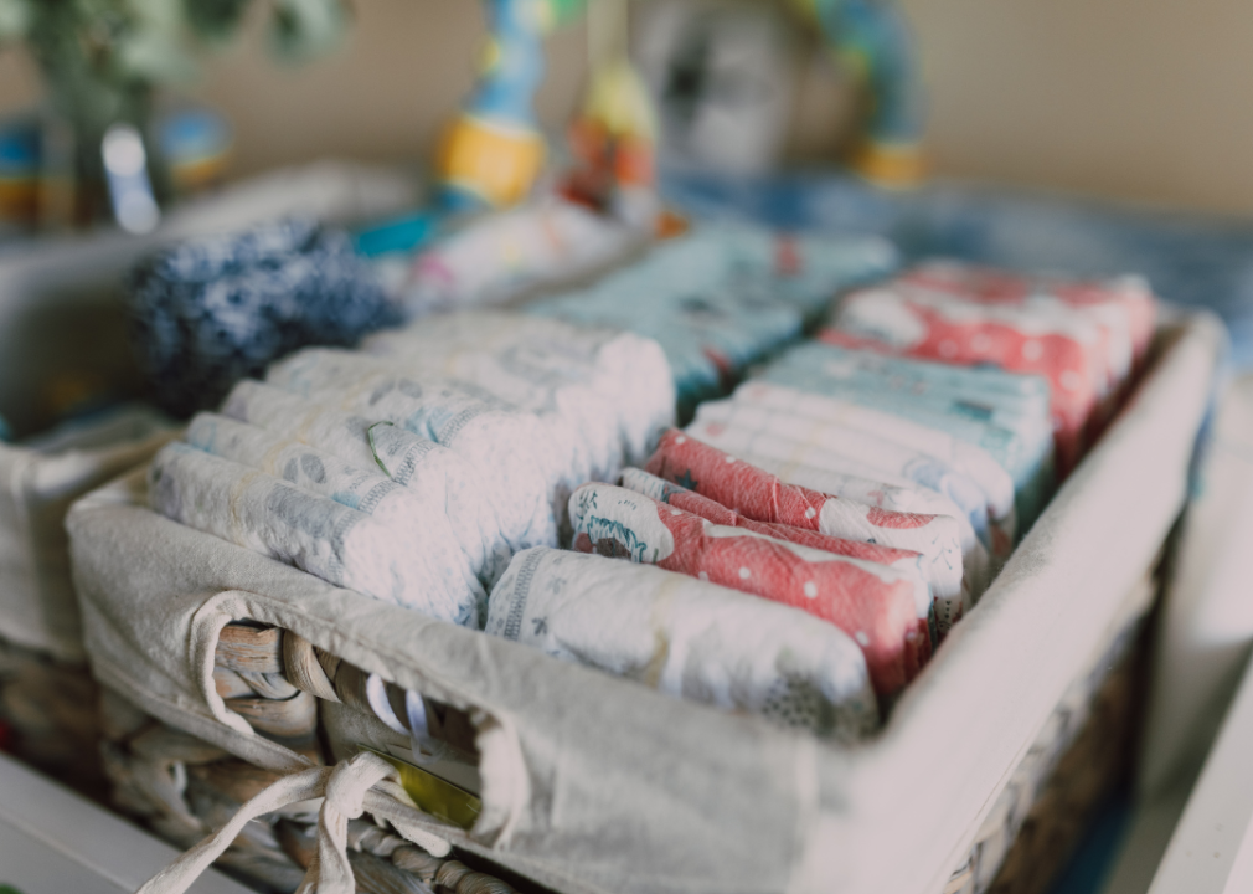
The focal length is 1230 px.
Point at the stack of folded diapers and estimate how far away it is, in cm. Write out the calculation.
Pixel: (675, 515)
Edge pixels: (156, 508), (1074, 463)
Size in pixels = √((1074 − 156)² + (508 − 463)²) = 919 px
Physical size ≈ 26.1 cm
Distance = focal length × physical size ÷ size in pixels = 1230 × 26.1 ÷ 919 = 34.9 cm
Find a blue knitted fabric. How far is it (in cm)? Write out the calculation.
Pixel: (247, 307)
Edge pixels: (134, 343), (367, 270)
Size in pixels = √((367 − 134)² + (343 − 270)²) = 244 px
Physical size ≈ 9.5 cm
Distance = focal length × physical size ÷ size in pixels = 1230 × 9.5 ÷ 244 = 47.9 cm
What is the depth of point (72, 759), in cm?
44.7
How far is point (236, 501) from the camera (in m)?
0.34
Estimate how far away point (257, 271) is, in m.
0.48
